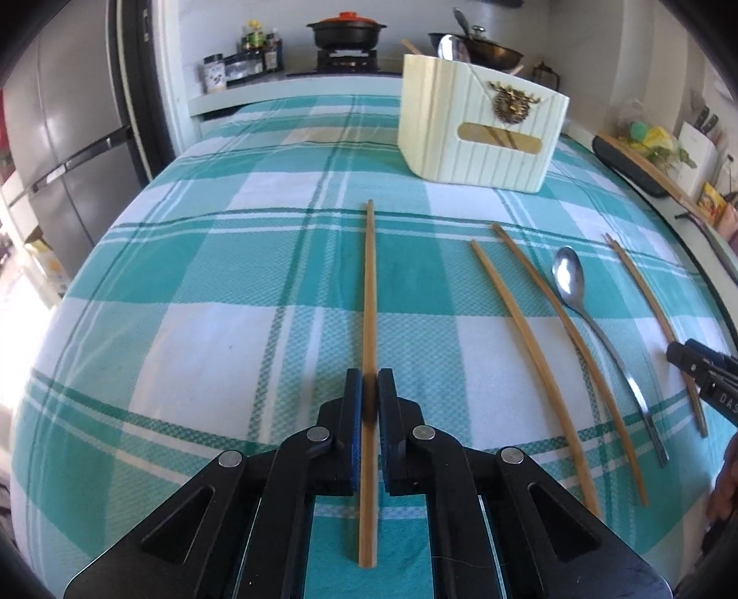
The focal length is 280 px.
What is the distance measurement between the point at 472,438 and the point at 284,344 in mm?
101

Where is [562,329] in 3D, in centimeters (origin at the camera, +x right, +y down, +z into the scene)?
(12.3, 1.5, 14.8)

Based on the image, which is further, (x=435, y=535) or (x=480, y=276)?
(x=480, y=276)

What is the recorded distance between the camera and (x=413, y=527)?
0.086m

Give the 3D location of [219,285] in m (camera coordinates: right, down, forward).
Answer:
(-0.093, -0.012, 0.163)

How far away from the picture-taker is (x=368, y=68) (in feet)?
2.070

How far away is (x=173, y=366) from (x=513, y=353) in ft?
0.604

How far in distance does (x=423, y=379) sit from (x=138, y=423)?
5.90 inches

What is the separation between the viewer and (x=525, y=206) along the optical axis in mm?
242

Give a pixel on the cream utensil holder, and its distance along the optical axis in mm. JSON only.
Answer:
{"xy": [479, 134], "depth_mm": 213}

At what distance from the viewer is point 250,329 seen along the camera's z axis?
0.472 feet

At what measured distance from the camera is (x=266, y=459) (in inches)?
2.76

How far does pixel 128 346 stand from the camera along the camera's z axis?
5.12 inches

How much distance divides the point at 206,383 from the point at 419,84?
0.286 m

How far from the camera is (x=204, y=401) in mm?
116

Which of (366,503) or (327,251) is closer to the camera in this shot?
(366,503)

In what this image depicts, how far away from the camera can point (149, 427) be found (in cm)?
10.2

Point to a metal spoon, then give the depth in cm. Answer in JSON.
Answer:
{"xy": [572, 286], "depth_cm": 15.8}

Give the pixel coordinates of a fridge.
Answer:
(69, 152)

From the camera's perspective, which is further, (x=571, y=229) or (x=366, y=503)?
(x=571, y=229)
